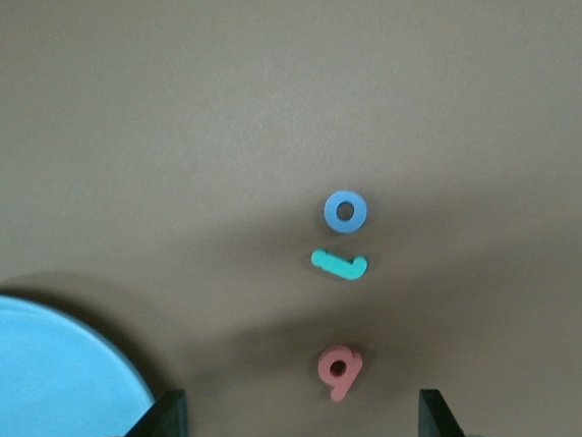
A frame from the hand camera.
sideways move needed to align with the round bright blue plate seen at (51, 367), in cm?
16.1 centimeters to the left
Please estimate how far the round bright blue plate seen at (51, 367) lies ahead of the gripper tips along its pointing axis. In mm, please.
75 millimeters
